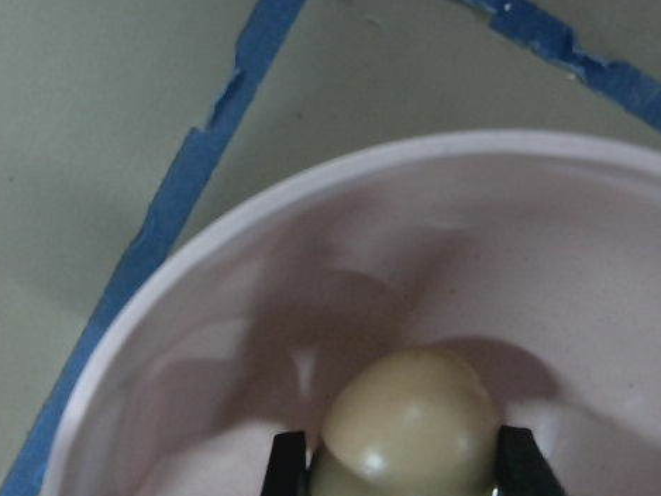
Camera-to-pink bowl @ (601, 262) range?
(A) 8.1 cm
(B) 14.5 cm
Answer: (B)
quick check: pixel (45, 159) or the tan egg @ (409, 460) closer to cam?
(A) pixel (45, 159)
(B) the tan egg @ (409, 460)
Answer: (B)
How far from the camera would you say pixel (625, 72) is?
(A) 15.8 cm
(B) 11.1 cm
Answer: (A)
